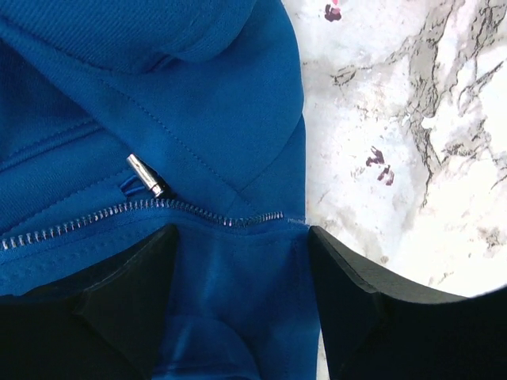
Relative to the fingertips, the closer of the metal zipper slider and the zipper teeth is the metal zipper slider.
